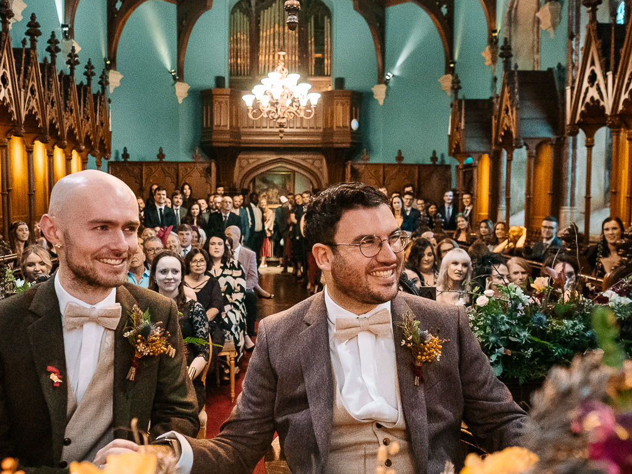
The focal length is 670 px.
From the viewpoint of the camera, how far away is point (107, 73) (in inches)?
602

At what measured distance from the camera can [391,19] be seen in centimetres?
1849

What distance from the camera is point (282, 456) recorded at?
2050mm

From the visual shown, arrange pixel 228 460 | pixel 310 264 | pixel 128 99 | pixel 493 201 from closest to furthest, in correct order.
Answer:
pixel 228 460
pixel 310 264
pixel 493 201
pixel 128 99

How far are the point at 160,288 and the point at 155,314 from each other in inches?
102

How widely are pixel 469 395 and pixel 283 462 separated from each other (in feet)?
1.96

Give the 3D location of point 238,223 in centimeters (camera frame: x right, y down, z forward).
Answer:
(-144, -24, 1235)

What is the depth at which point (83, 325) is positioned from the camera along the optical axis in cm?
192

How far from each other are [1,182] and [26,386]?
28.2 ft

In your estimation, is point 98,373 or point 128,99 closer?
point 98,373

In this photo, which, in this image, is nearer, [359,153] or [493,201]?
[493,201]

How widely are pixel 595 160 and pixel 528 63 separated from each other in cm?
284

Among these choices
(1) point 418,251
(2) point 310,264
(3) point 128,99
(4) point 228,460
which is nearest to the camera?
(4) point 228,460

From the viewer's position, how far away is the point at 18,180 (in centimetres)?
1086

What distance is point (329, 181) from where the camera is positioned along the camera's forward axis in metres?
18.5

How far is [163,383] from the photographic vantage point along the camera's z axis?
2.02m

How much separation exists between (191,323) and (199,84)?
582 inches

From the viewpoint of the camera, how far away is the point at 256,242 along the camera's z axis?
13450 millimetres

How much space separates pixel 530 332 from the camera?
336 cm

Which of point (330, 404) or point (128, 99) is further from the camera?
point (128, 99)

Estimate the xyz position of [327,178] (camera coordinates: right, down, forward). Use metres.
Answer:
(0.28, -1.56, 18.27)

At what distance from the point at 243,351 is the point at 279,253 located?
11136 millimetres

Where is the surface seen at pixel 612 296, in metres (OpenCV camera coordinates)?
(1.64, 0.33, 3.85)
